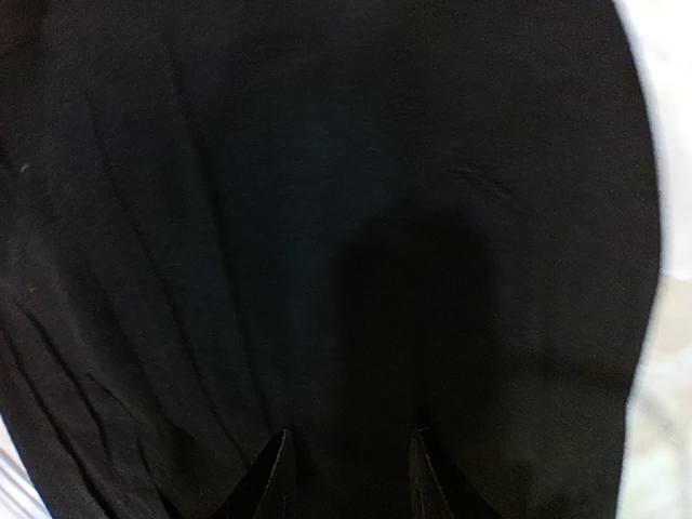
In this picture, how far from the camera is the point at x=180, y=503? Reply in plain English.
That's 109 mm.
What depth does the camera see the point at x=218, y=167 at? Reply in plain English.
It's 93 mm away.
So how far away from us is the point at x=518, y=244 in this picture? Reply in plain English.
Depth: 85 mm.
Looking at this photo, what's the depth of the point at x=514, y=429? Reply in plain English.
It's about 91 mm away.
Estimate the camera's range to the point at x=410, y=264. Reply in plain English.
The point at x=410, y=264 sits about 89 mm away.
